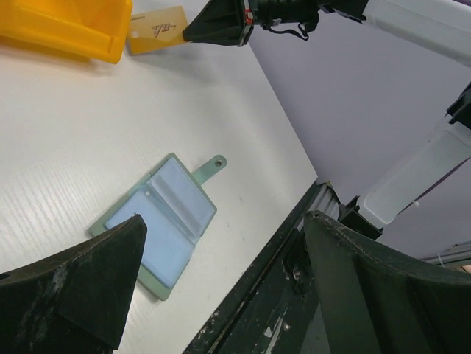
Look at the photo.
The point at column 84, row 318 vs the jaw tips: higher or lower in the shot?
lower
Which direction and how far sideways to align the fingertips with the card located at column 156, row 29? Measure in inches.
4.2 to the left
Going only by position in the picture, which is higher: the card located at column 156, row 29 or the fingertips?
the card located at column 156, row 29
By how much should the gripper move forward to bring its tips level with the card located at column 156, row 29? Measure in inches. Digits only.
13.1
